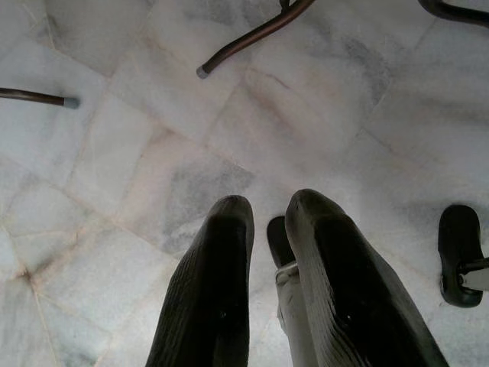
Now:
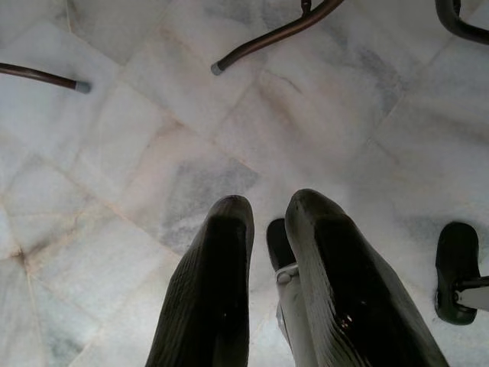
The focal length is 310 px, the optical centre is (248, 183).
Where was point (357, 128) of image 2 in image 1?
[348, 119]
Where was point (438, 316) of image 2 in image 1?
[445, 300]
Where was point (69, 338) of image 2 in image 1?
[81, 352]
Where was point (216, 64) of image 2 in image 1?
[201, 68]
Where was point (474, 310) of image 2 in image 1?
[480, 291]
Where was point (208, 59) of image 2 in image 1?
[193, 63]
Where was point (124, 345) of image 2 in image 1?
[135, 355]
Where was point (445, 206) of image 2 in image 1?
[443, 190]
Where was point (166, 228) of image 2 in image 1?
[166, 236]
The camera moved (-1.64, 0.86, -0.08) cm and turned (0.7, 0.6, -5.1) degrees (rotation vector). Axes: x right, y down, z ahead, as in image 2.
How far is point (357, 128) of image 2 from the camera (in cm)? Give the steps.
Same point in image 1: (348, 119)
Lens distortion: small
Without the rotation = (348, 119) rotated by (-0.7, -0.6, 5.1) degrees = (349, 132)
Parallax in x = 349 - 357 = -8 px, too small to triangulate
Depth by eye: about 64.6 cm
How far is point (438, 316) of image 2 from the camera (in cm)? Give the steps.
Same point in image 1: (445, 300)
Lens distortion: small
Without the rotation = (445, 300) rotated by (-0.7, -0.6, 5.1) degrees = (430, 320)
Parallax in x = 430 - 438 = -8 px, too small to triangulate
Depth by eye: about 59.6 cm
